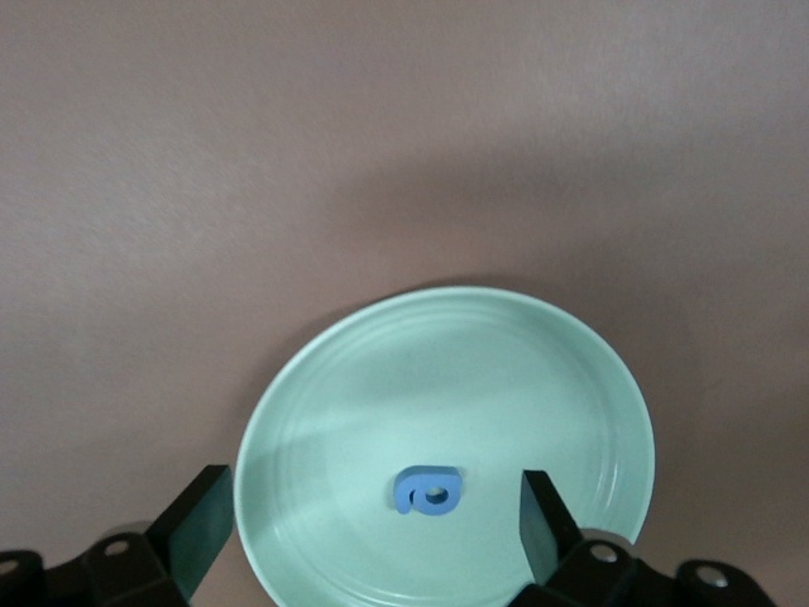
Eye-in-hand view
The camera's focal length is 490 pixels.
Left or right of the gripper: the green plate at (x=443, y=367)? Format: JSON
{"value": "right"}
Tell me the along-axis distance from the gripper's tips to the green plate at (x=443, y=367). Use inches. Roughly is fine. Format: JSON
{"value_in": 3}
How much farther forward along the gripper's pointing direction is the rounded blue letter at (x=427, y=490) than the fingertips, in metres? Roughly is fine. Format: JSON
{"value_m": 0.08}
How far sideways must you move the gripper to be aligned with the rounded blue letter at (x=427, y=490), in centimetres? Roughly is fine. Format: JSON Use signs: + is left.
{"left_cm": -2}
